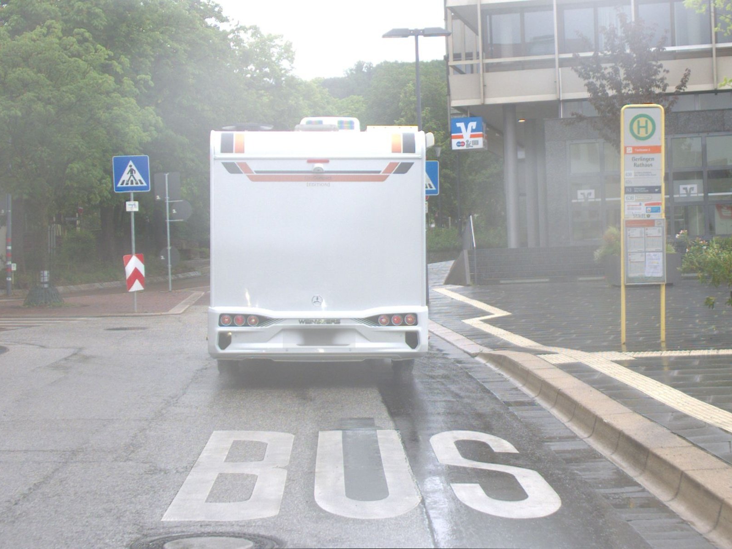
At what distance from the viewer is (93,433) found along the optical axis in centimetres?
1260

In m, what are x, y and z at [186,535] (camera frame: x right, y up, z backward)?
(-0.95, -1.37, -8.32)

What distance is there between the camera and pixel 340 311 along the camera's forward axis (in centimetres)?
1566

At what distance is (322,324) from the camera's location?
51.4ft

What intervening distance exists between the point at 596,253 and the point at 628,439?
30397 millimetres

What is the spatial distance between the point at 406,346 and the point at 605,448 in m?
4.25

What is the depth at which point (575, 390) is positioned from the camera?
14171 millimetres

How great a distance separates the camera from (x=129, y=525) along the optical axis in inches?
335

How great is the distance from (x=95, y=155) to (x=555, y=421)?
22543 millimetres

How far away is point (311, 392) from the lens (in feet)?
51.2

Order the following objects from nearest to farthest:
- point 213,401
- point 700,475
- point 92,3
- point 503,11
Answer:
point 700,475
point 213,401
point 92,3
point 503,11

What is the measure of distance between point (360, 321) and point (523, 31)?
38.7m

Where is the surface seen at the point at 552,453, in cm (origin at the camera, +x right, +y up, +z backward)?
(136, -129, -1143)

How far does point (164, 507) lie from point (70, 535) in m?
0.79

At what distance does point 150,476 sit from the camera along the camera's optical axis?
10260mm

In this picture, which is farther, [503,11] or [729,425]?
[503,11]

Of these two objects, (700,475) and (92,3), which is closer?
(700,475)

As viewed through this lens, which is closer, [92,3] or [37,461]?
[37,461]

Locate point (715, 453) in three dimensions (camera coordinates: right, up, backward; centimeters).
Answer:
(220, -112, -983)

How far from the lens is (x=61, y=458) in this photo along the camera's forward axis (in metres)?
11.1

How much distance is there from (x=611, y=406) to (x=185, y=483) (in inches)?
167

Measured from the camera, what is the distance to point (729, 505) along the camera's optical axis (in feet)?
26.8

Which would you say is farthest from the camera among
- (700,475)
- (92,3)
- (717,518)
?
(92,3)
